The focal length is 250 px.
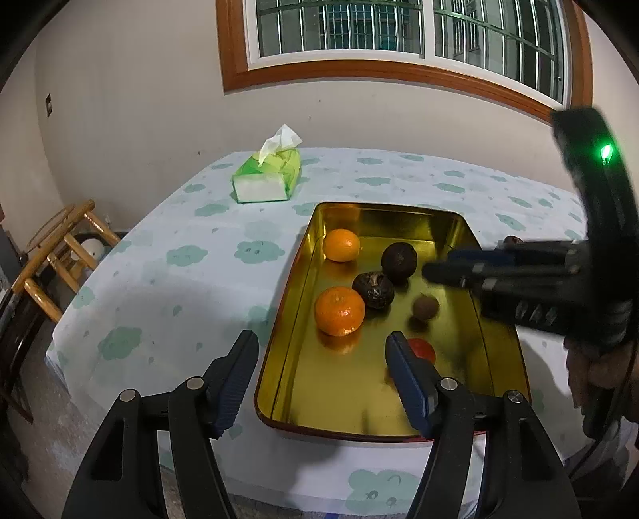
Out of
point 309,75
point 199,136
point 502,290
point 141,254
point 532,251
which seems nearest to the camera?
point 502,290

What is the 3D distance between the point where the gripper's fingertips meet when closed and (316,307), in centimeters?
6.6

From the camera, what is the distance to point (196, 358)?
190 mm

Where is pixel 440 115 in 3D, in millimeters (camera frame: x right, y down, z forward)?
(411, -529, 647)

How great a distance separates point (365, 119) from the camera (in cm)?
72.3

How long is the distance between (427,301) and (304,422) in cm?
14.5

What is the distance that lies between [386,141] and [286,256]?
69.6cm

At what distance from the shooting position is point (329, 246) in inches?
10.16

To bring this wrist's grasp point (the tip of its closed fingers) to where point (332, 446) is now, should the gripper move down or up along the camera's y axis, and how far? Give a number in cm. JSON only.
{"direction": "down", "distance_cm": 8.6}

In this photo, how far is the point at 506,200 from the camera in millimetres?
399

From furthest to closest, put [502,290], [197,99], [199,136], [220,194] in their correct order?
[199,136] > [197,99] > [220,194] > [502,290]

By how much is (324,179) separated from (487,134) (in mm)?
694

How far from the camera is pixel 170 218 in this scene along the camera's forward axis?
386mm

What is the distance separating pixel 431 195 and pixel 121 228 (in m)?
1.907

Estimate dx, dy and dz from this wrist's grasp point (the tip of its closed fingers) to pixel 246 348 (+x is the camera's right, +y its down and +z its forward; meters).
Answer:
(-0.032, -0.001, -0.031)

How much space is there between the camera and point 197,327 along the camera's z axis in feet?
0.704

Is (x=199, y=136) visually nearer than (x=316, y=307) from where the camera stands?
No

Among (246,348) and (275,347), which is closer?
(246,348)

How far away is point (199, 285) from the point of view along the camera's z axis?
0.257 meters

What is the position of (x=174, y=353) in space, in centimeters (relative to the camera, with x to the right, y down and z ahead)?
(-13.7, 7.8, 19.2)

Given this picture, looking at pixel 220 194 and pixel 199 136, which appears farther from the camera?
pixel 199 136

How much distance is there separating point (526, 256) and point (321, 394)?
0.618 ft

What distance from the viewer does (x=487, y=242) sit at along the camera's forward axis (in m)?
0.292

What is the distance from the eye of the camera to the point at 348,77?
63.1cm

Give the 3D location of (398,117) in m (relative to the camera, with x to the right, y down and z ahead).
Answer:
(0.266, -0.523, 0.691)

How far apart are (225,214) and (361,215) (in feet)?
0.734

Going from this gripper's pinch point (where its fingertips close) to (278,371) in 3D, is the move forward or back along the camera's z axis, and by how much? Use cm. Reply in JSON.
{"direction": "forward", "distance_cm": 3.0}
